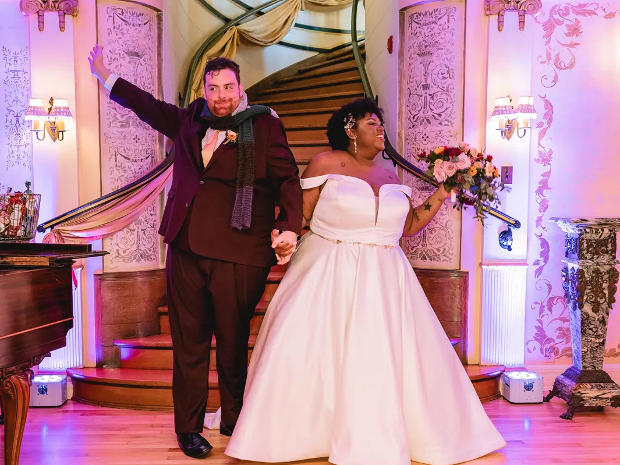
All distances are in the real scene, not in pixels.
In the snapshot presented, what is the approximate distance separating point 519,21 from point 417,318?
2.46m

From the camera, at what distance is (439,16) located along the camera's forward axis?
4.69 m

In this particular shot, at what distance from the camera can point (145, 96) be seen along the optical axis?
11.2ft

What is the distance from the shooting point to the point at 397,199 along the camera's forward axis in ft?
11.1

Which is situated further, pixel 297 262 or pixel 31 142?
pixel 31 142

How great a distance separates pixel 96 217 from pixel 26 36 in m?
1.40

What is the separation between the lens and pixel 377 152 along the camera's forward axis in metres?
3.54

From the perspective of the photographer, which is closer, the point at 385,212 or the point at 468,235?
the point at 385,212

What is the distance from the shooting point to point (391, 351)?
10.2ft

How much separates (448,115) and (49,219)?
282 cm

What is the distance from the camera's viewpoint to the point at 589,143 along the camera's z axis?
479 centimetres

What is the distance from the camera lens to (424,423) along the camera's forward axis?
10.4 ft

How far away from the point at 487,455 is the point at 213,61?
2378mm

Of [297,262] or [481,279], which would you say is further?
[481,279]

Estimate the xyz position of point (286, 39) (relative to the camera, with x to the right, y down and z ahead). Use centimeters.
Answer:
(-28, -224, 776)

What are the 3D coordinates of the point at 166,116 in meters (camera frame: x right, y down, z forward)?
(-0.74, -0.60, 3.41)

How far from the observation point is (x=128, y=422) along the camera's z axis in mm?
3759

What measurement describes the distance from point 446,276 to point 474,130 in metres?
1.03

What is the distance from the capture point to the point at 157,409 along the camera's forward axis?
13.1 ft

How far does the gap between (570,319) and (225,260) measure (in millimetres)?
2510

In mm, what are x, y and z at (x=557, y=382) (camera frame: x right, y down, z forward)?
(1596, 974, 4356)
